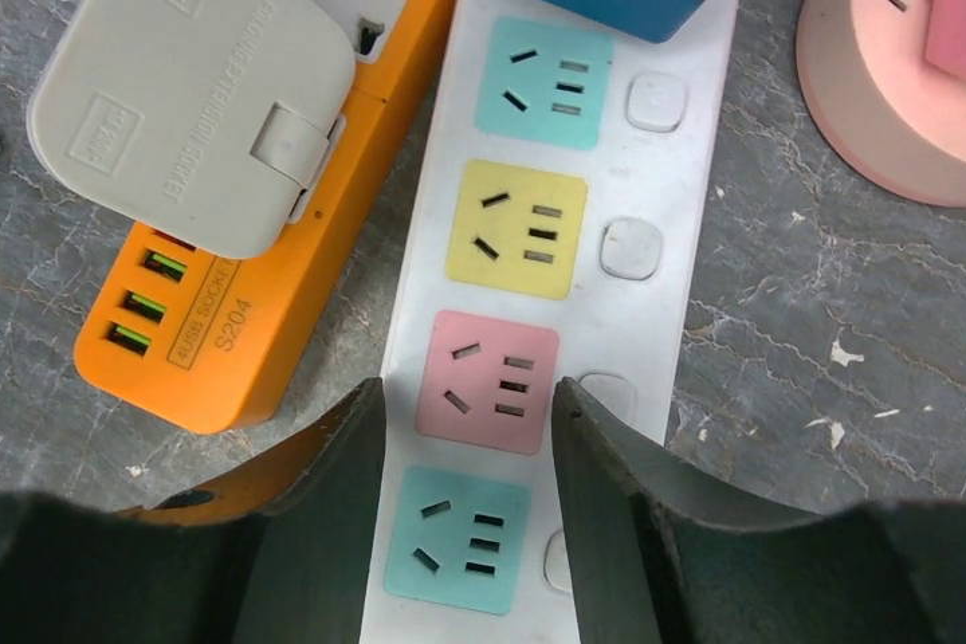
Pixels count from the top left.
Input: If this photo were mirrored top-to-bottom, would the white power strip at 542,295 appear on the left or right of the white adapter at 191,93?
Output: right
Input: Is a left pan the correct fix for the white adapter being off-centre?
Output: yes
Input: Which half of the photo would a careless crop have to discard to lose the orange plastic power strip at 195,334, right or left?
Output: left
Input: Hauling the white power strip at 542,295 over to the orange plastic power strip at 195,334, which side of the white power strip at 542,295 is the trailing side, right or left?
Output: right
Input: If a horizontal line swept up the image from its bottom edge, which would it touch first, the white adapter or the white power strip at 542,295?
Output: the white power strip
